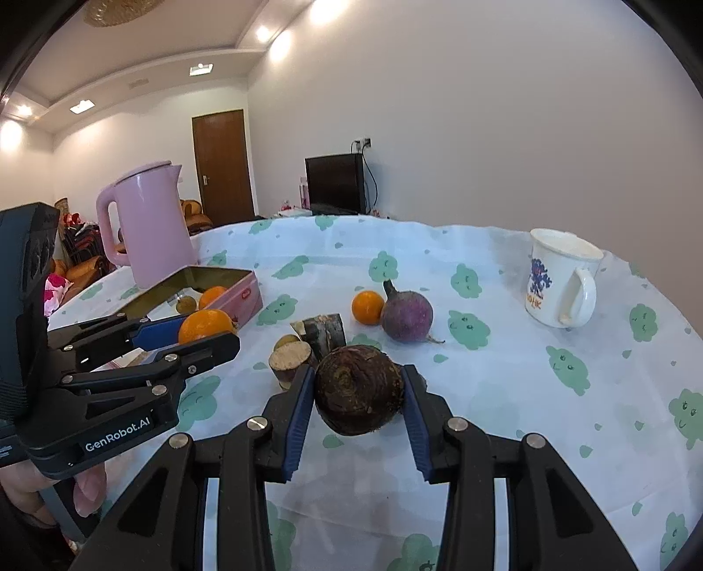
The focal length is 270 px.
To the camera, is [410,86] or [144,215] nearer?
[144,215]

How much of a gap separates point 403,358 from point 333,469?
11.9 centimetres

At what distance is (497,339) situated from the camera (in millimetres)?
244

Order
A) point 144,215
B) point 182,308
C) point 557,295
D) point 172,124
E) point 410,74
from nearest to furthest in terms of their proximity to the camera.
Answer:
1. point 557,295
2. point 182,308
3. point 144,215
4. point 410,74
5. point 172,124

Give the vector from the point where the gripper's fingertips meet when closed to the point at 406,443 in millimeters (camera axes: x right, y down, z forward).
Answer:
(33, 57, 31)

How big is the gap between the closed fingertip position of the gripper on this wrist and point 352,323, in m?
0.16

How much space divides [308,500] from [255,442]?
0.314ft

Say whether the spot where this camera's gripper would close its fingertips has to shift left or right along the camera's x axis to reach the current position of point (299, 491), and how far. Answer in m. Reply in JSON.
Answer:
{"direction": "left", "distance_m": 0.035}

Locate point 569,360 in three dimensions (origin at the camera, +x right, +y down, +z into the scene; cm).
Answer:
(21.4, 5.7, 20.2)

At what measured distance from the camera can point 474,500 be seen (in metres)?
0.04

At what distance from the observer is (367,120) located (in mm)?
1567

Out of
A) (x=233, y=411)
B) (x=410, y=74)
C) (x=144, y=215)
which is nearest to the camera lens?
(x=233, y=411)

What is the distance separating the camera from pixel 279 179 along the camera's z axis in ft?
9.93

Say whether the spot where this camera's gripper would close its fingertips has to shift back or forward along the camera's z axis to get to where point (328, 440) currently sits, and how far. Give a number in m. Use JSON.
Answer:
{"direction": "forward", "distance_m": 0.037}

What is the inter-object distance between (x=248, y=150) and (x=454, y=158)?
3.74 metres

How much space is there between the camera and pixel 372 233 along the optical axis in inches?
16.53

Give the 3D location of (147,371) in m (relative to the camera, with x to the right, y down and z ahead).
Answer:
(-0.096, 0.032, 0.095)

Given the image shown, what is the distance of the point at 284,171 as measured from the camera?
2.86m

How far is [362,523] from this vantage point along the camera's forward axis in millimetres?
113

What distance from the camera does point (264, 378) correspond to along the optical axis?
0.22 meters

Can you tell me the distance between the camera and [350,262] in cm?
41.0

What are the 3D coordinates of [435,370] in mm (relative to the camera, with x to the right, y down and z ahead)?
(69, 58, 220)

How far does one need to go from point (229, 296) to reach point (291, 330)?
0.08m

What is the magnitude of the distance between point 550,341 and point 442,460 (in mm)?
249

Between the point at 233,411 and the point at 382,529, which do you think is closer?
the point at 382,529

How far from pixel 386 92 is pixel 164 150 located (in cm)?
358.3

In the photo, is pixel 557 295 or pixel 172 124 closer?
pixel 557 295
